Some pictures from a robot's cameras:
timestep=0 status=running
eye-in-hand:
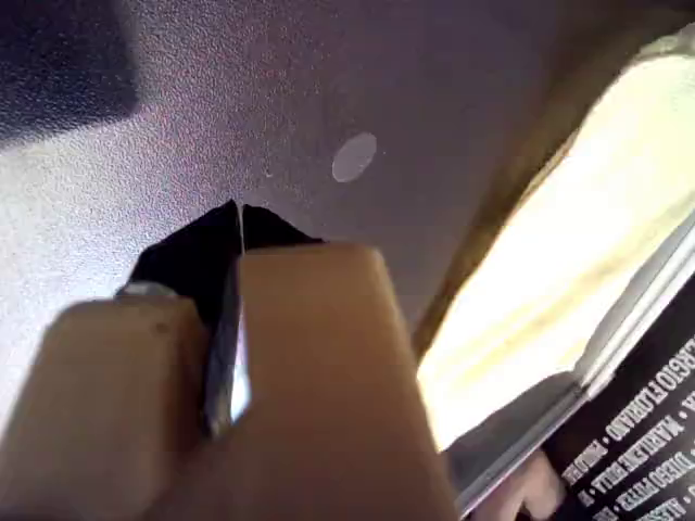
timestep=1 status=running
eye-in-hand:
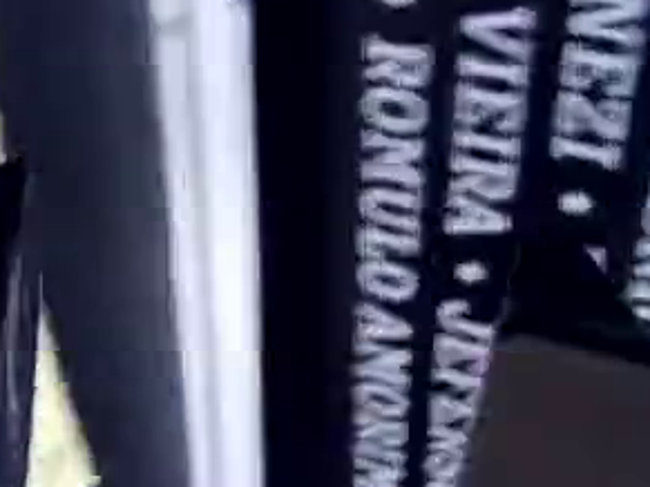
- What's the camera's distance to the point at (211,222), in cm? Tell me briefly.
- It's 52.2 centimetres away.
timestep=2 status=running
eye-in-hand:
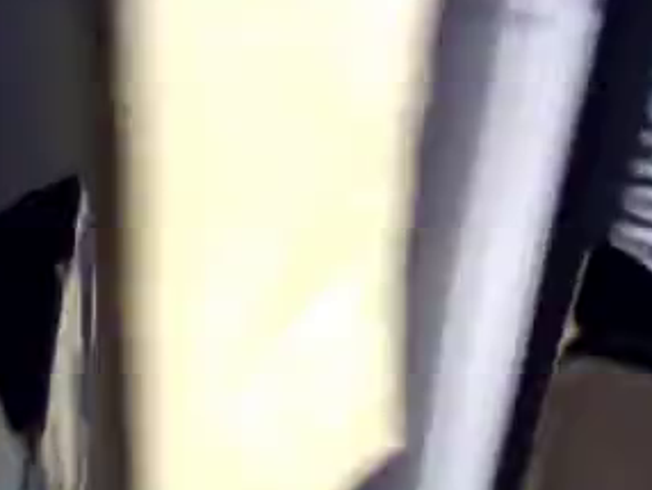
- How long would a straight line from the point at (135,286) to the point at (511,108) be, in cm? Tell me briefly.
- 25.5 centimetres
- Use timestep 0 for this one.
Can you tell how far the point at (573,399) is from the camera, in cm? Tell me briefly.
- Estimated at 75.8 centimetres.
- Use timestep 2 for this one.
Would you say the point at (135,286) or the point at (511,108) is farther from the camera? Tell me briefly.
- The point at (511,108) is the farther one.
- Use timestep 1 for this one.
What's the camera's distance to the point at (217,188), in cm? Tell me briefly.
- Maybe 51.3 centimetres.
